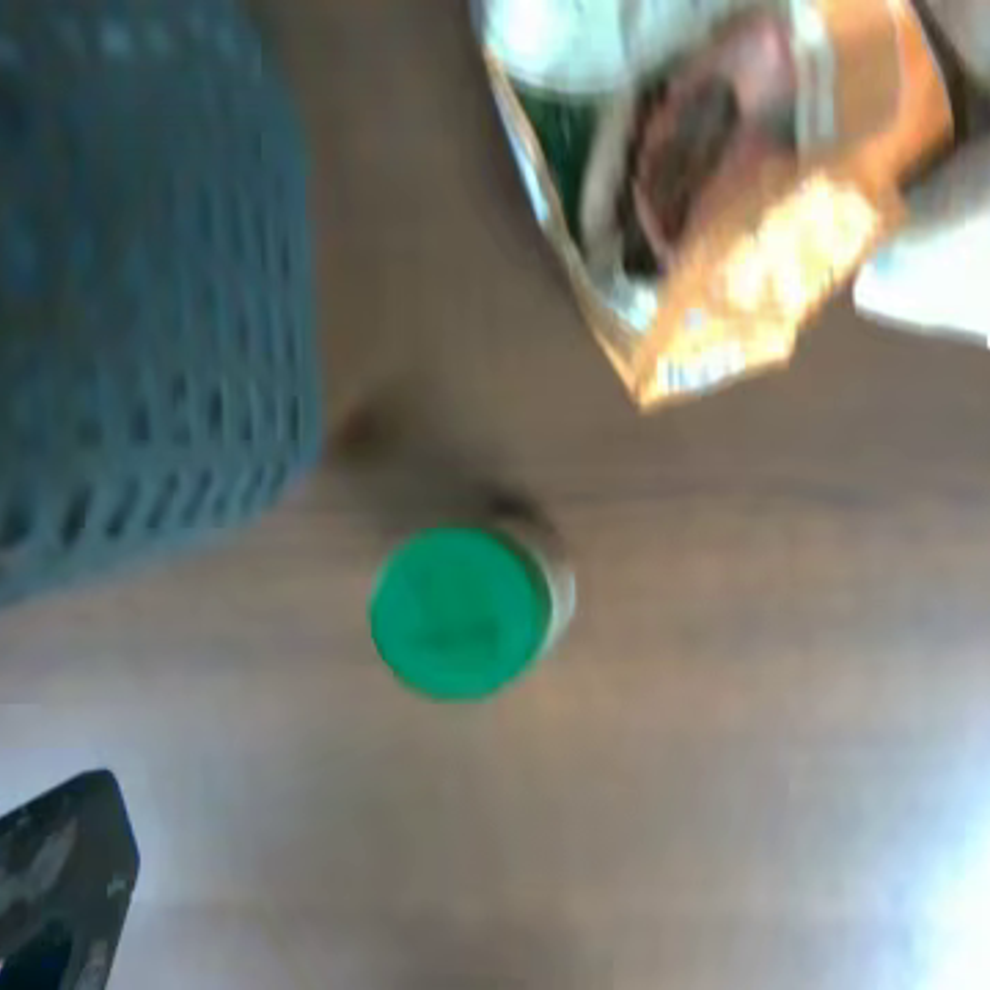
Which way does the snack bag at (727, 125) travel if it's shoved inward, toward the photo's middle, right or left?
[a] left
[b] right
[a]
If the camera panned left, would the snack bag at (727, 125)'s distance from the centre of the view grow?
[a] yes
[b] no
[a]
